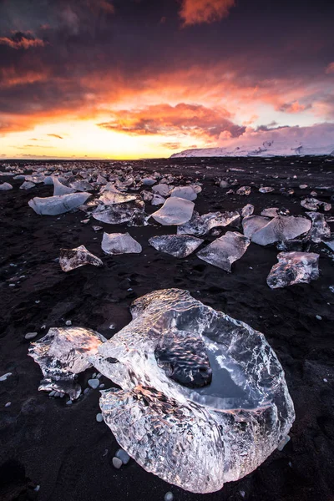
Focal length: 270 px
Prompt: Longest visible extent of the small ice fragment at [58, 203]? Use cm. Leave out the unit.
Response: 80

